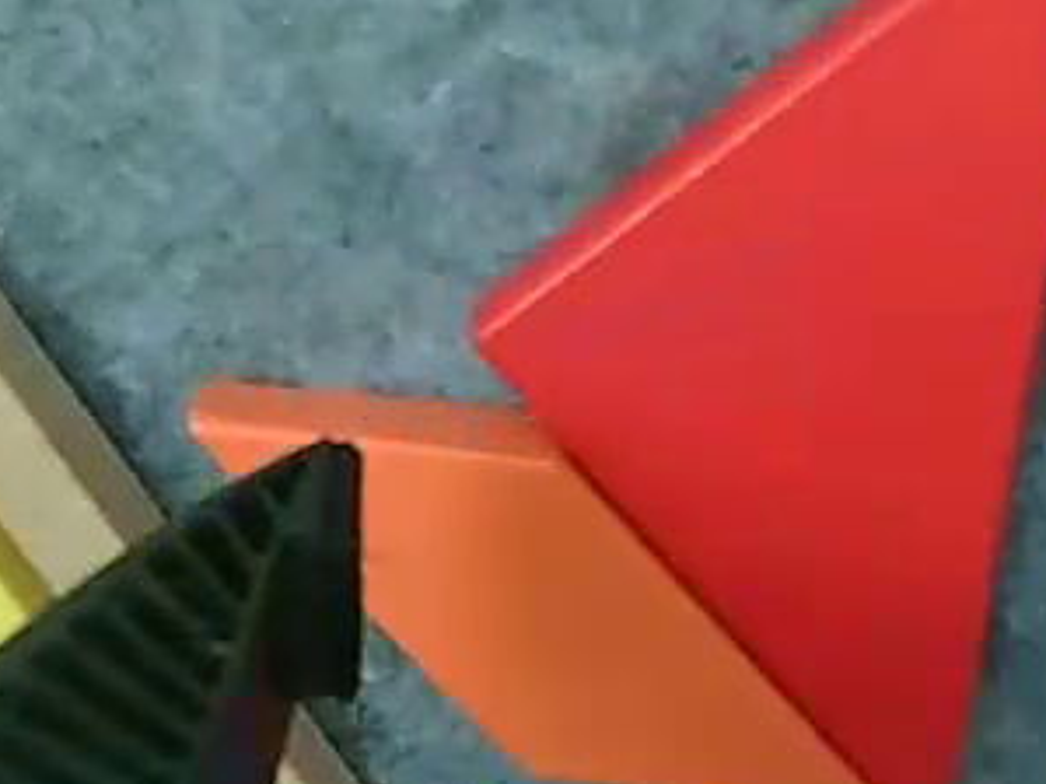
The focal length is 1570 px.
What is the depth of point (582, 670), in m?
0.144
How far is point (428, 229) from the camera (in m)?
0.140
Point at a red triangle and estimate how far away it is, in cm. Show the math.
Location: (778, 341)
Endpoints: (572, 228), (1042, 322)
Size in the image = sqrt((1042 - 572)^2 + (322 - 228)^2) = 479 px
Real size: about 3.9 cm
Distance from the camera = focal length * real size / size in the image = 1570 * 3.9 / 479 = 12.8 cm
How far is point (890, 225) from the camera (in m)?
0.127
